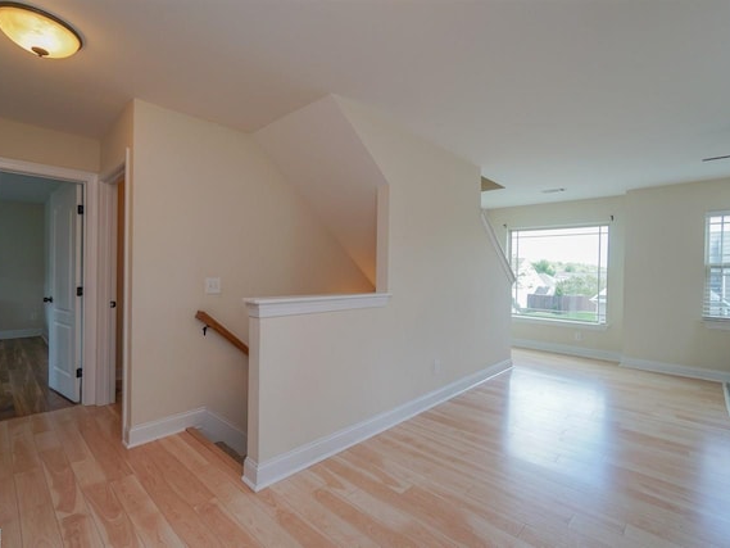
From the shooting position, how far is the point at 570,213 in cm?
577

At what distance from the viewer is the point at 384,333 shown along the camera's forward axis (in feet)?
9.30

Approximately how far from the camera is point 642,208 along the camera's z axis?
193 inches

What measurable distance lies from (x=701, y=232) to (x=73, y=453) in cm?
669

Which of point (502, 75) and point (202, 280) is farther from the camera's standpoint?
point (202, 280)

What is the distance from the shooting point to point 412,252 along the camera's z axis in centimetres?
311

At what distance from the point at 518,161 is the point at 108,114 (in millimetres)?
3779

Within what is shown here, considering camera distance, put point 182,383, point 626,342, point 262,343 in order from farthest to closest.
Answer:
1. point 626,342
2. point 182,383
3. point 262,343

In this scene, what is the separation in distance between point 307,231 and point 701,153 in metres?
3.86

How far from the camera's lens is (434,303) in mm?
3381

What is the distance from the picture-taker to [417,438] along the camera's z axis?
8.84ft

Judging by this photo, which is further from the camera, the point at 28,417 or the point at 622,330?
the point at 622,330

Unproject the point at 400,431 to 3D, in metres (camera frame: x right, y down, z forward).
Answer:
(0.28, 1.25, 2.80)

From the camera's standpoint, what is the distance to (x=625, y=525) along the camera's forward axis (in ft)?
5.96

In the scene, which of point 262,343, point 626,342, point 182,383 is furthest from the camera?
point 626,342

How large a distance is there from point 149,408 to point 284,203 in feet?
6.51

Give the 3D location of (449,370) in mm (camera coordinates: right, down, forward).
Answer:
(847, 974, 3598)

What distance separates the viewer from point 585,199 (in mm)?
5657

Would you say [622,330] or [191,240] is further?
[622,330]

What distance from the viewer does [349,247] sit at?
379 centimetres

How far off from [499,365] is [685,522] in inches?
102

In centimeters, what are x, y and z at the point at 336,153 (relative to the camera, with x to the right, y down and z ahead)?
(-23, -96, 279)

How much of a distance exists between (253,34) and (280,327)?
5.12 ft
